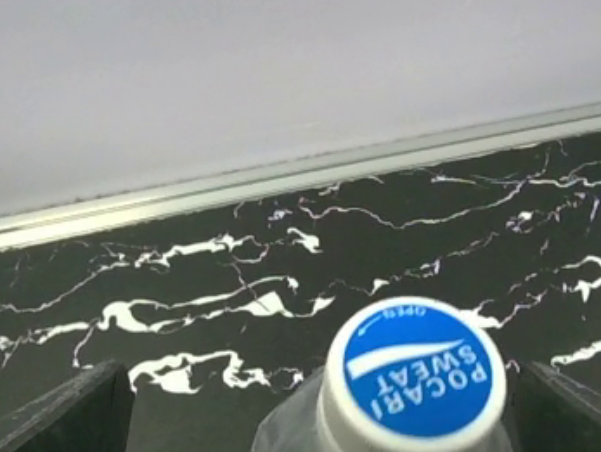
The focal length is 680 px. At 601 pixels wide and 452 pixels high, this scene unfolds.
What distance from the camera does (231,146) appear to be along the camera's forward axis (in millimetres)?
461

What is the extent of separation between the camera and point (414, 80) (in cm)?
46.0

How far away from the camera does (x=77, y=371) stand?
0.335 metres

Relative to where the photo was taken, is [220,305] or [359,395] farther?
[220,305]

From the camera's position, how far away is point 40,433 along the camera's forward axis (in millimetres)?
103

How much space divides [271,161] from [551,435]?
1.136 ft

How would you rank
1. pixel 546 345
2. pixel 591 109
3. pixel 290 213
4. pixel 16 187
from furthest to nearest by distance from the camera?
pixel 591 109 > pixel 16 187 > pixel 290 213 > pixel 546 345

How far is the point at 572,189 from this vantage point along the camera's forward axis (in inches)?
16.53

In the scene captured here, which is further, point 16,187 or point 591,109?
point 591,109

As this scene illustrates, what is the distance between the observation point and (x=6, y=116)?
15.65 inches

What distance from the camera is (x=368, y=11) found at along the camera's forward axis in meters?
0.409

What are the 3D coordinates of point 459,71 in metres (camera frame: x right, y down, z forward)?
(0.108, -0.103, 0.465)

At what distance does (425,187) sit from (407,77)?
0.084 m

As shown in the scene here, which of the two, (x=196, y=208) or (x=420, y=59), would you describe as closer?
(x=196, y=208)

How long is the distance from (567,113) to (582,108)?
0.015 metres

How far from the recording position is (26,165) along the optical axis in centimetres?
42.6

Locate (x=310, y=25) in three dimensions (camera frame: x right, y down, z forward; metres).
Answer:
(0.006, -0.116, 0.406)

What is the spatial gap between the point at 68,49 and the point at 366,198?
0.605 ft

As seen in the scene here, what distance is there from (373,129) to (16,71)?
0.230 m

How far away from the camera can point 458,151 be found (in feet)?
1.443

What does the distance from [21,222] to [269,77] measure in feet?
0.571

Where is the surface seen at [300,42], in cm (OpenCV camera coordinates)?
(0.0, -10.8, 41.2)

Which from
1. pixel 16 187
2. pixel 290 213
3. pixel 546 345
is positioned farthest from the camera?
pixel 16 187
